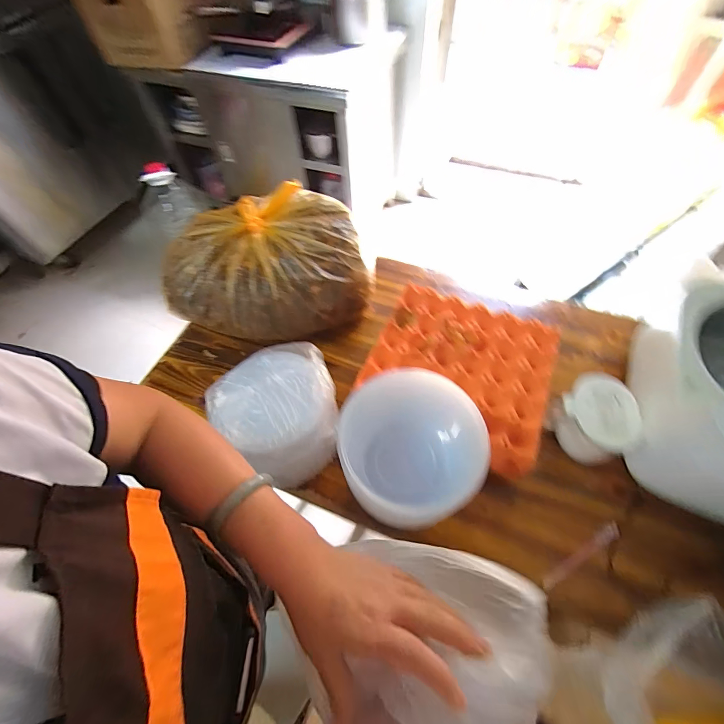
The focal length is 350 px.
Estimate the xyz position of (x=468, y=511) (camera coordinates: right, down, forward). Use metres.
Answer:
(0.165, 0.233, 0.539)

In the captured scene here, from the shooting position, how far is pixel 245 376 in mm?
547

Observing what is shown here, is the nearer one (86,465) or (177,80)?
(86,465)

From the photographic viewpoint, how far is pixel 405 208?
2.075 m

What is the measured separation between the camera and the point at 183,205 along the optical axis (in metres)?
1.642

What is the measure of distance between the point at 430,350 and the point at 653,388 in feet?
1.148

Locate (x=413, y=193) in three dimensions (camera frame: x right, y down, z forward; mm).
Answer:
(306, -1002, 2064)

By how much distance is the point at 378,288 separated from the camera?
0.792m

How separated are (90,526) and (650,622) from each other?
0.592m

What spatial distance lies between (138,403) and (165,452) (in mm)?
51

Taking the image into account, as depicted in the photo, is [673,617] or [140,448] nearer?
[140,448]

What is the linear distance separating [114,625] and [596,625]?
0.538 m

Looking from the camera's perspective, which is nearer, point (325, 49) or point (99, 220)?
point (325, 49)

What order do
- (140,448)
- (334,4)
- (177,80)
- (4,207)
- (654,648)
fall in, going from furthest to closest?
1. (4,207)
2. (177,80)
3. (334,4)
4. (654,648)
5. (140,448)

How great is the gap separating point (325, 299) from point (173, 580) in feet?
1.580

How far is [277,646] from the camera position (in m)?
1.062

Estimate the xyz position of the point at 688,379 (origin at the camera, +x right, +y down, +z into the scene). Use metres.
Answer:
(0.443, 0.024, 0.470)

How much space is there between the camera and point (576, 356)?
67.8 cm

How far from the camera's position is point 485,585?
0.994 ft

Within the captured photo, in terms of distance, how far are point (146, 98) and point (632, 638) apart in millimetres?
2338

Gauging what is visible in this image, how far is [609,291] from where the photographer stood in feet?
3.431

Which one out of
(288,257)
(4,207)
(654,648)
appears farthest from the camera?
(4,207)

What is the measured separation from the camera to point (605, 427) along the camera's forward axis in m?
0.512
